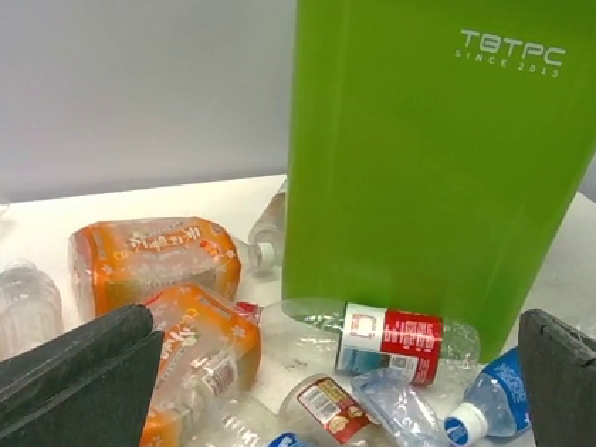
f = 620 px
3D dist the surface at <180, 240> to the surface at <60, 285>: 13.3 centimetres
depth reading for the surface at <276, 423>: 46.5 centimetres
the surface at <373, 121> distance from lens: 48.7 centimetres
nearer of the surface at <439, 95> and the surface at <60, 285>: the surface at <439, 95>
